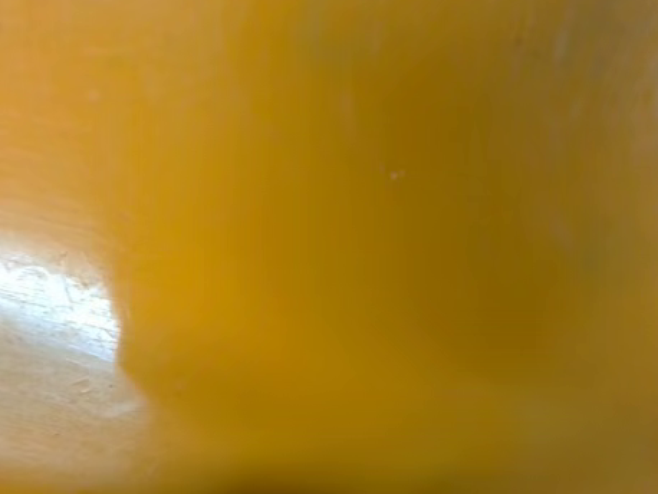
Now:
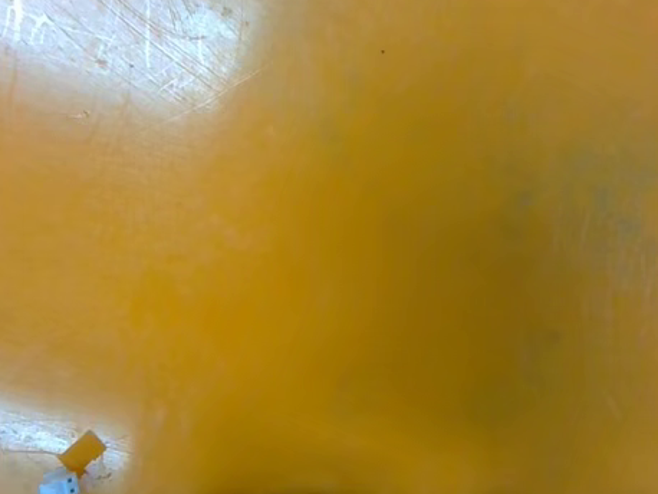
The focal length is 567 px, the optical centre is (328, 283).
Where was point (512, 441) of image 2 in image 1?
[629, 104]
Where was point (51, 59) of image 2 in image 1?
out of view
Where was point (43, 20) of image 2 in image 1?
out of view
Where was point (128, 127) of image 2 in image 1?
out of view
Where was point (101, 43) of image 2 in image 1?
out of view
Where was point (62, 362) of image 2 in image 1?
out of view
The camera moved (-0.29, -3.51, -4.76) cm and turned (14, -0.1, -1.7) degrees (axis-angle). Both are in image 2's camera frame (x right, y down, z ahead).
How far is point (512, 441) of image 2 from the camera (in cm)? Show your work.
Match in image 1: (629, 104)
Lens distortion: small
Without the rotation = (629, 104) rotated by (-14, 0.1, 1.7) degrees = (620, 256)
Shift in y = 256 − 441 = -185 px
Pixels from centre = 256 − 283 = -27 px
Depth = (focal length × move down − pixels from centre × move ahead) / shift = (567 × (-3.51) − (-27) × (-4.76)) / (-185) = (-1990.17 − 128.52) / (-185) = -2118.69 / (-185) = 11.5 cm
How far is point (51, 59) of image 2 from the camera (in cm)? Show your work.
Match in image 1: out of view, so can't triangulate
Depth ≈ 9.4 cm
